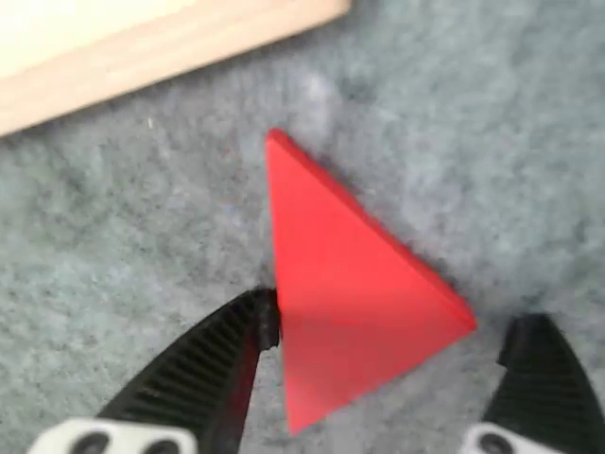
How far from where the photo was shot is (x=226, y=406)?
3.32 inches

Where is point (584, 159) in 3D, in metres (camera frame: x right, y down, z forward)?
(0.061, -0.013, 0.092)

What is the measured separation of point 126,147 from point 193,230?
27 mm

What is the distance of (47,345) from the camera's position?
0.145 m

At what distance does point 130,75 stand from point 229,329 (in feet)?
0.201

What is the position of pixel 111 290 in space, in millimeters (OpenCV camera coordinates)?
(-56, 20, 129)

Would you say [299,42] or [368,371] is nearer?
[299,42]

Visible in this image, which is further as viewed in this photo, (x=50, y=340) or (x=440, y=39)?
(x=50, y=340)

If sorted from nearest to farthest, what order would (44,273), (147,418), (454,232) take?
(147,418) < (454,232) < (44,273)

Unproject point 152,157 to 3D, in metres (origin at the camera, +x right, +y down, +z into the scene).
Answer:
(-0.036, -0.016, 0.105)

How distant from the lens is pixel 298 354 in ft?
0.408

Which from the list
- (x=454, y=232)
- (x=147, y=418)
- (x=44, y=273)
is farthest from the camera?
(x=44, y=273)

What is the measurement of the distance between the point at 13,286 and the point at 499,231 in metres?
0.140

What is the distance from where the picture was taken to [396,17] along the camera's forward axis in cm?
8.4

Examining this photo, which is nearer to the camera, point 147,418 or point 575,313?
point 147,418

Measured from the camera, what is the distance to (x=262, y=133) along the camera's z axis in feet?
0.331

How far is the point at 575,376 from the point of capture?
8.9cm

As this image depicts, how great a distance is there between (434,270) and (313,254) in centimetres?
3.2

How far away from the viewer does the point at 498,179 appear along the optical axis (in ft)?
0.317

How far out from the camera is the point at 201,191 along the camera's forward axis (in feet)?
0.356

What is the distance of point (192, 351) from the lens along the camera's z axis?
0.313 feet

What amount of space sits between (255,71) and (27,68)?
50 millimetres
